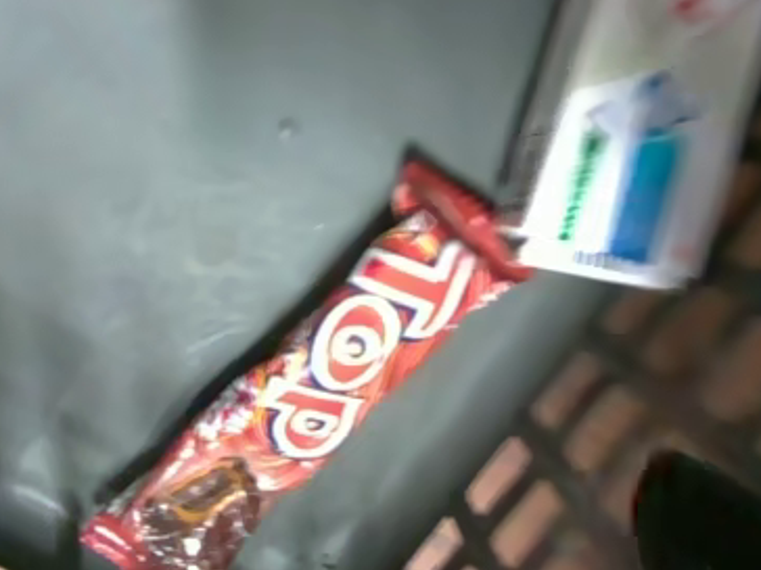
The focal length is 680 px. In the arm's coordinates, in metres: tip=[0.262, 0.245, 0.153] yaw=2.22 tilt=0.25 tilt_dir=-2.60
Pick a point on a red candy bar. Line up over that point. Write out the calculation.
Red candy bar: at (346, 381)
Where the gripper would land: (294, 266)
Gap right in the picture ≈ 0.016 m
Gap up in the picture ≈ -0.031 m
Picture right, in the arm's axes = (cos(yaw), sin(yaw)) = (cos(2.22), sin(2.22)) = (-0.605, 0.797)
Picture up, in the arm's axes = (-sin(yaw), cos(yaw)) = (-0.797, -0.605)
Move = gap right · picture right + gap up · picture up = 0.016 · (-0.605, 0.797) + (-0.031) · (-0.797, -0.605) = (0.015, 0.032) m
Goal = tip + move = (0.262, 0.245) + (0.015, 0.032) = (0.277, 0.277) m
Length of the move = √(0.015² + 0.032²) = 0.035 m
Lined up already (within 0.02 m)? 0.035 ≥ 0.02, so no
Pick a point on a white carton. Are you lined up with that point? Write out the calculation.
White carton: at (670, 59)
Where the gripper would land: (294, 266)
Gap right in the picture ≈ 0.099 m
Gap up in the picture ≈ 0.066 m
Picture right, in the arm's axes = (cos(yaw), sin(yaw)) = (cos(2.22), sin(2.22)) = (-0.605, 0.797)
Picture up, in the arm's axes = (-sin(yaw), cos(yaw)) = (-0.797, -0.605)
Move = gap right · picture right + gap up · picture up = 0.099 · (-0.605, 0.797) + 0.066 · (-0.797, -0.605) = (-0.112, 0.039) m
Goal = tip + move = (0.262, 0.245) + (-0.112, 0.039) = (0.150, 0.284) m
Length of the move = √((-0.112)² + 0.039²) = 0.119 m
Lined up (within 0.02 m)? 0.119 ≥ 0.02, so no
